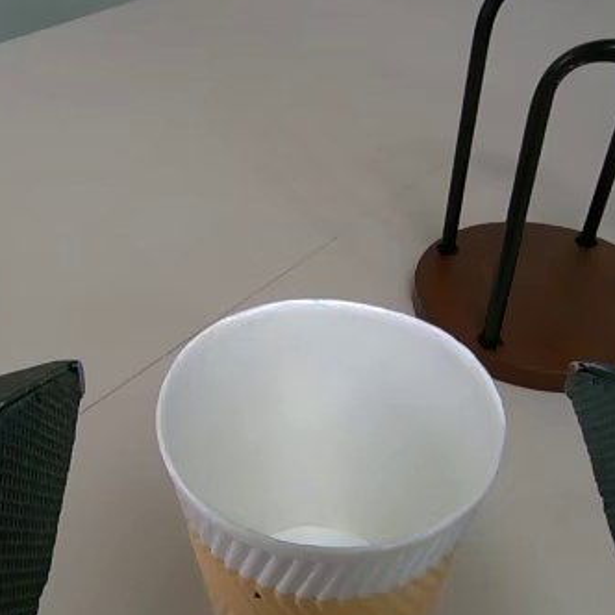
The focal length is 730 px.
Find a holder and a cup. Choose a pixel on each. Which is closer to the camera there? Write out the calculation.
Holder: at (588, 302), depth ~ 29.8 cm
Cup: at (332, 428), depth ~ 19.8 cm
Depths: 19.8 < 29.8
Answer: cup
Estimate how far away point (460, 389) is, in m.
0.171
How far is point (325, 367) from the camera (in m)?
0.191
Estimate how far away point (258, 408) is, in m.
0.191
